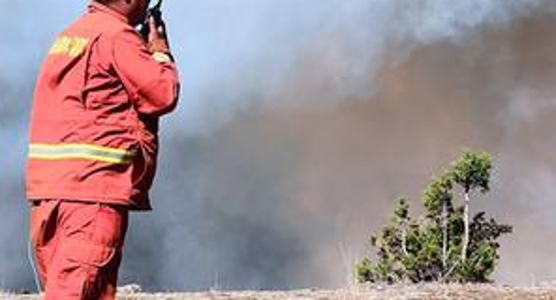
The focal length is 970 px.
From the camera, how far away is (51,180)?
16.3 ft

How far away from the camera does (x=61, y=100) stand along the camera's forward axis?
5.05 metres

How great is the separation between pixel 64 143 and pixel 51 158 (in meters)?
0.10

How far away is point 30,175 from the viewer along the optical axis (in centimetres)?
509

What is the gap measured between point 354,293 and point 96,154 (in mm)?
6293

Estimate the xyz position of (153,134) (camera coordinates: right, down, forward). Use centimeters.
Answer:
(-64, -9, 521)

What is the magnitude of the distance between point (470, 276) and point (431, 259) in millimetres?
1837

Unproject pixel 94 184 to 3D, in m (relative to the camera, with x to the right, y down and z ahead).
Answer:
(-0.88, 0.17, 4.94)

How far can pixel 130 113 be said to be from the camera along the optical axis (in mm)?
5086

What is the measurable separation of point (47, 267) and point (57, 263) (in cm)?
22

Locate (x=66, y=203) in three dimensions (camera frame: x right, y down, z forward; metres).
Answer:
(-1.02, 0.26, 4.95)

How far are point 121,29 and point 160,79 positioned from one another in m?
0.39

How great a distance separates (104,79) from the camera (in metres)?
5.03

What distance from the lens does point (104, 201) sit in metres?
4.93

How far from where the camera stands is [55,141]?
5.03 metres

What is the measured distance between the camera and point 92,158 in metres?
4.96

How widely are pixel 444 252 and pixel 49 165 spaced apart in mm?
22909

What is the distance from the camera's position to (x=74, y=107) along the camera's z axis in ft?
16.5
